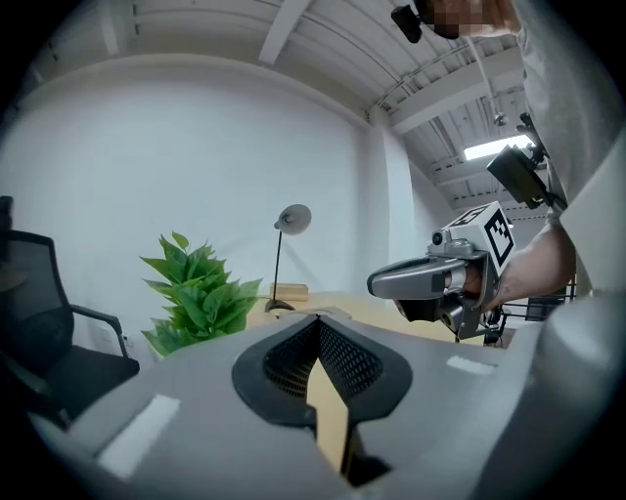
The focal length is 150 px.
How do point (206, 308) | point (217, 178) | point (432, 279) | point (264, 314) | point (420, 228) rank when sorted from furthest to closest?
point (420, 228) > point (217, 178) > point (264, 314) > point (206, 308) > point (432, 279)

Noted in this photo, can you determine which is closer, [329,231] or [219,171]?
[219,171]

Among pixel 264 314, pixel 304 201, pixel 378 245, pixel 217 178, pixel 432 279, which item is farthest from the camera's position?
pixel 378 245

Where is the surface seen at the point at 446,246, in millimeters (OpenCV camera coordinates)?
(162, -1, 147)

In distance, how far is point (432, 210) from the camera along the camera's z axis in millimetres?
2413

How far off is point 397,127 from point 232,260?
2.197m

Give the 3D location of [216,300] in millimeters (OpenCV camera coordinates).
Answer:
(-154, 83, 199)

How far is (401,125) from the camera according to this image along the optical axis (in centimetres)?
130.1

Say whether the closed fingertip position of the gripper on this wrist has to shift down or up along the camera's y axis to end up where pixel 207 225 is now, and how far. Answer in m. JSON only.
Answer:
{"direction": "up", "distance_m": 0.181}

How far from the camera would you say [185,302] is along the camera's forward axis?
162mm

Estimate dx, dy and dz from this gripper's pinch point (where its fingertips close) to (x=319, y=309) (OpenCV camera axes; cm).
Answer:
(0.8, 19.4, 45.5)

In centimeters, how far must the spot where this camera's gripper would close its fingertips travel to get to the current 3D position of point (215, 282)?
19.7

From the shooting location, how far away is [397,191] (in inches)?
50.62

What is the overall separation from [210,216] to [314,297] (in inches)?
31.37

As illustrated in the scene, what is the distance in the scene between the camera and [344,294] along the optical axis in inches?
42.07

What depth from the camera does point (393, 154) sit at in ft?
4.329

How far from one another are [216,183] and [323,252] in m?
0.844

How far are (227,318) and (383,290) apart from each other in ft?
0.805

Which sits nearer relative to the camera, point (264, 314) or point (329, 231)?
point (264, 314)

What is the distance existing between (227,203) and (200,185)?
0.200 metres

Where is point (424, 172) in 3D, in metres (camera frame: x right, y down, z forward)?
(2.030, -1.400, 2.188)

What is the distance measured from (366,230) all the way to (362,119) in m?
1.247

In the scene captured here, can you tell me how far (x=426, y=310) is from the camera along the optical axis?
0.154m

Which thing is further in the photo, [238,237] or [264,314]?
[238,237]

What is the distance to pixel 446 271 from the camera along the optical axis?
0.115 metres

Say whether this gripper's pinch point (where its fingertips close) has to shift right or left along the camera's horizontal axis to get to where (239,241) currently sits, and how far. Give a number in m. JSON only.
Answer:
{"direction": "left", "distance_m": 0.455}

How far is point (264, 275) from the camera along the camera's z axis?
0.877 meters
